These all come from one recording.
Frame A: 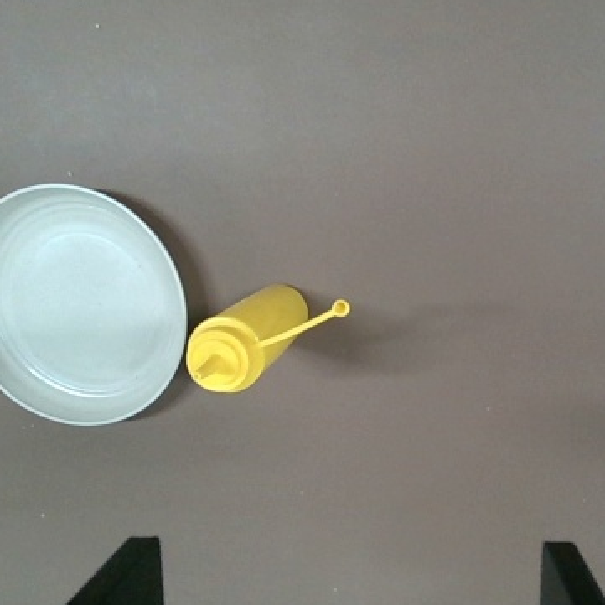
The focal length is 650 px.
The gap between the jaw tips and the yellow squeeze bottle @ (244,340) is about 243 mm.
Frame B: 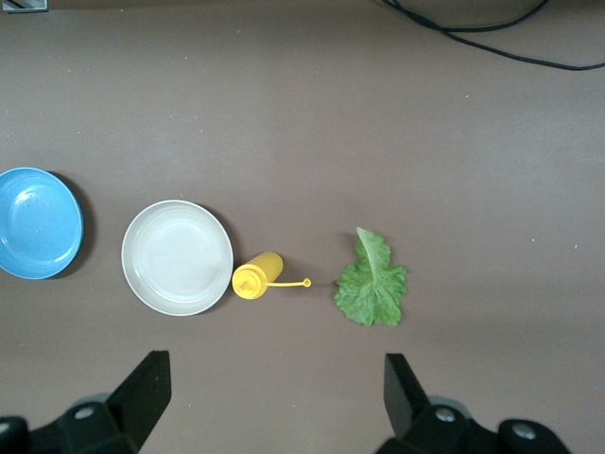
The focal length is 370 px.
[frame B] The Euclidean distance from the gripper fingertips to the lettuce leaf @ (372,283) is 444 mm.
